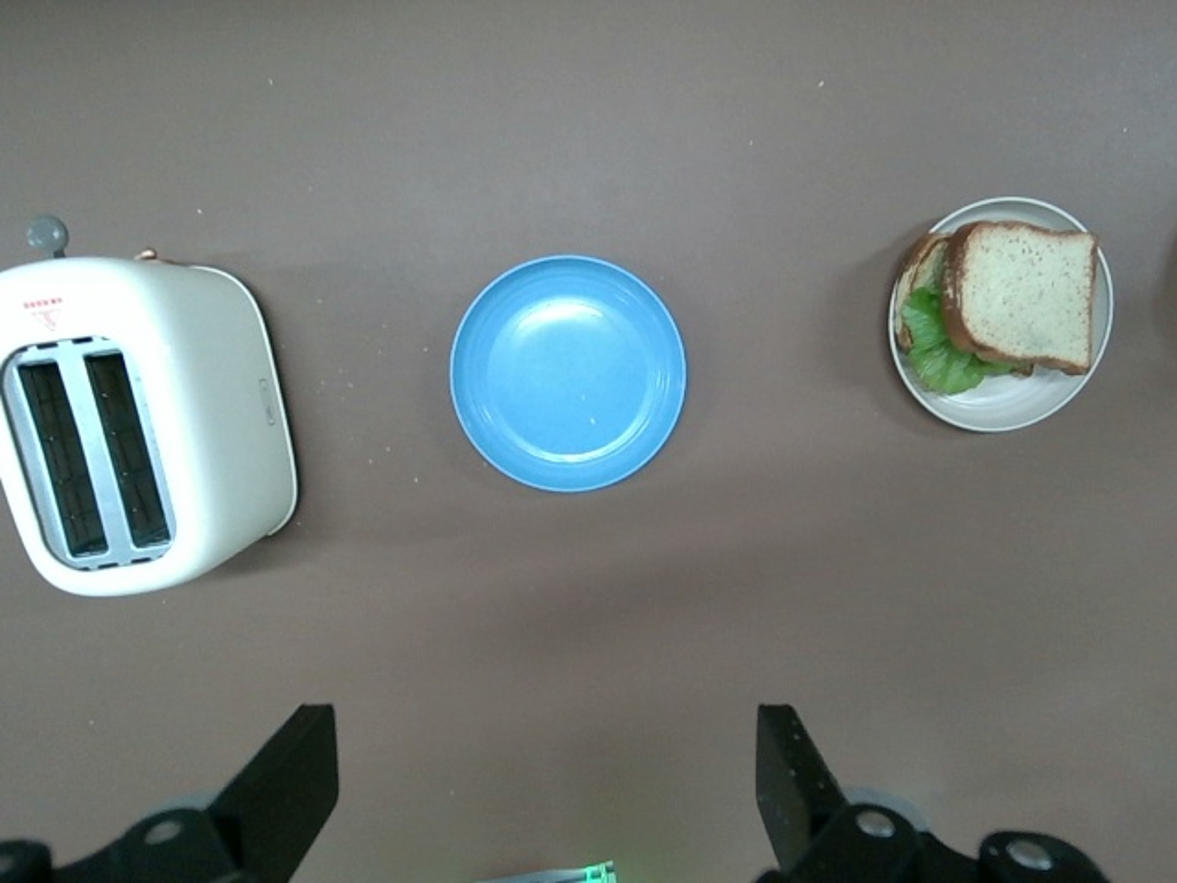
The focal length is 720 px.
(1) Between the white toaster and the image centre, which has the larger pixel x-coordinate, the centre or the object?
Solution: The centre.
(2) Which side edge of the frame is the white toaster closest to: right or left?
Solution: Left.
